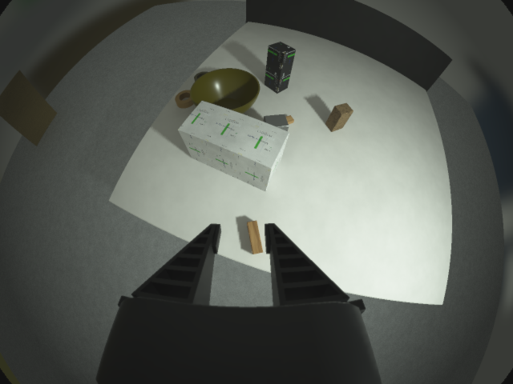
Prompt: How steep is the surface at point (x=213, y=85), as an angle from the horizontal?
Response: 59°

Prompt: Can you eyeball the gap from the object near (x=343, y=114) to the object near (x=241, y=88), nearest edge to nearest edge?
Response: 17.2 cm

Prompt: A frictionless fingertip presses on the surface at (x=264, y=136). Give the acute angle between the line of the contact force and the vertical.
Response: 0°

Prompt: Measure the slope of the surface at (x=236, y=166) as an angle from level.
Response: 90°

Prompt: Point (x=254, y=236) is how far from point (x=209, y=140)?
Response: 17.9 cm

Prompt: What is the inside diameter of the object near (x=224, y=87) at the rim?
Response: 15.2 cm

